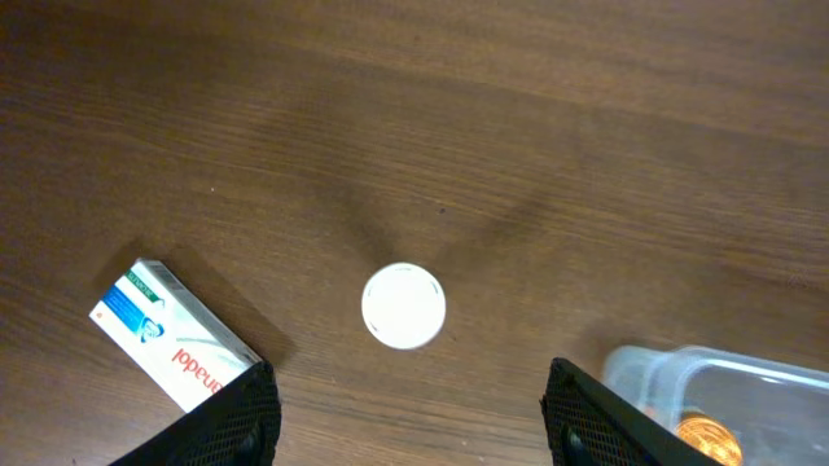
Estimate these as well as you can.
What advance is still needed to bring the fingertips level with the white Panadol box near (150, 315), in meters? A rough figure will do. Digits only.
0.16
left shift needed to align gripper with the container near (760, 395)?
No.
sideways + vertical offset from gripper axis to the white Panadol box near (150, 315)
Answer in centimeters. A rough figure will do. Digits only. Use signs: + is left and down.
(18, 10)
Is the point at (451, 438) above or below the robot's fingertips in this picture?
Below.
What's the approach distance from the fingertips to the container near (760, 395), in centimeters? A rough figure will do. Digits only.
14
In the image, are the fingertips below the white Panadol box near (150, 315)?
Yes.
